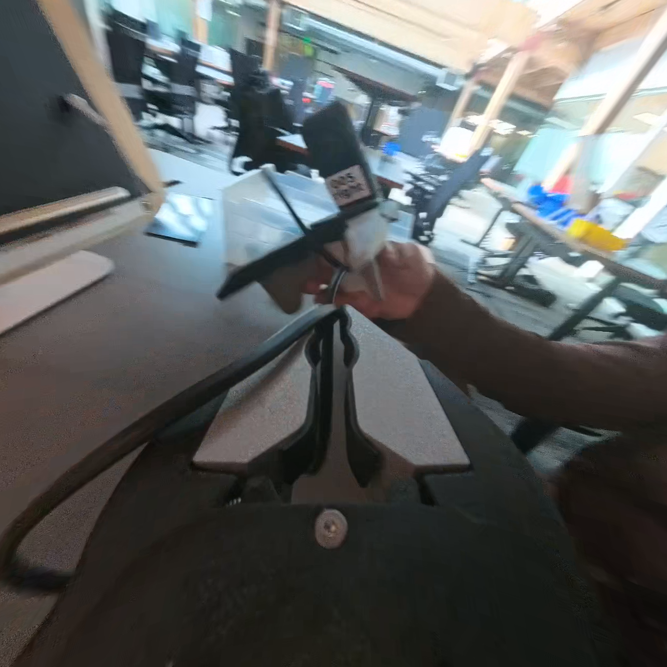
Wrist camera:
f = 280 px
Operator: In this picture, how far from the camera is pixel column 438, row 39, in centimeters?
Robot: 490 centimeters.
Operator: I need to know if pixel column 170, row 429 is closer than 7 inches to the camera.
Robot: Yes.
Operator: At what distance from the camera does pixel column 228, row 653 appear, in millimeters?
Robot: About 38 millimeters.
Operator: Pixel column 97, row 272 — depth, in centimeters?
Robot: Around 32 centimeters.
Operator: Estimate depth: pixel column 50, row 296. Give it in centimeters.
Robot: That's 27 centimeters.
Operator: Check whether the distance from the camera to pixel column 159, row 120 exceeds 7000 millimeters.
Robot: No.
